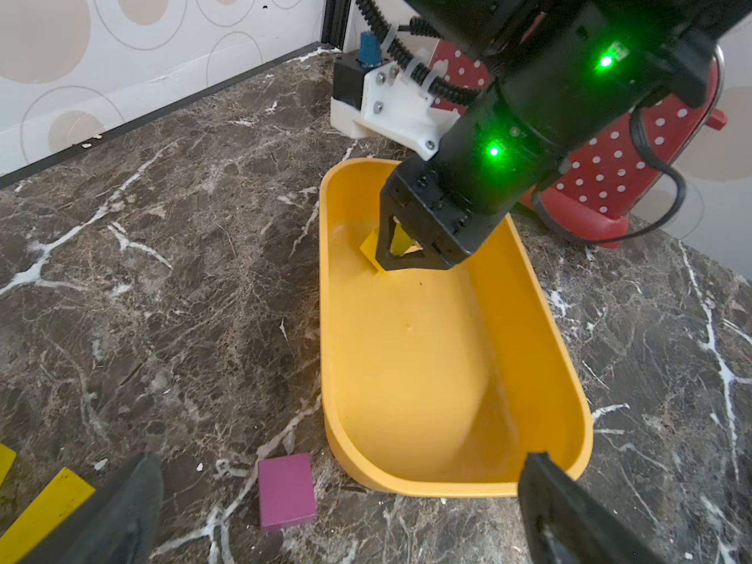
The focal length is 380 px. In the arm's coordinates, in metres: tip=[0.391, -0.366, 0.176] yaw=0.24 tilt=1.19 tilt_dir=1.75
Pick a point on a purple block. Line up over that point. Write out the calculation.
Purple block: pixel (285, 482)
Where the gripper would land: (293, 550)
Offset right in the image ~ -0.008 m
Offset up in the image ~ 0.026 m
Image right, in the arm's axes = (cos(yaw), sin(yaw)) = (cos(0.24), sin(0.24)) = (0.971, 0.238)
Image up, in the arm's axes = (-sin(yaw), cos(yaw)) = (-0.238, 0.971)
Move = offset right * image right + offset up * image up = -0.008 * (0.971, 0.238) + 0.026 * (-0.238, 0.971) = (-0.014, 0.023) m
Target = tip + move = (0.391, -0.366) + (-0.014, 0.023) = (0.377, -0.343) m
Length of the move = sqrt((-0.014)**2 + 0.023**2) = 0.027 m
Lined up before moving (within 0.02 m)? 0.027 >= 0.02, so no
